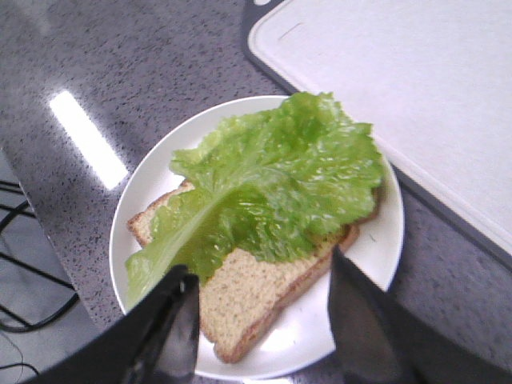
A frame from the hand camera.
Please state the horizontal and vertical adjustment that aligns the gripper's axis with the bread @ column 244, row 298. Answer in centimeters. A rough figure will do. 1 centimetre to the left, then 7 centimetres down
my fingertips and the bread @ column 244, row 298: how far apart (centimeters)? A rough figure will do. 11 centimetres
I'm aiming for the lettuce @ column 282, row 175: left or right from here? right
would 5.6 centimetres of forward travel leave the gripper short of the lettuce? yes
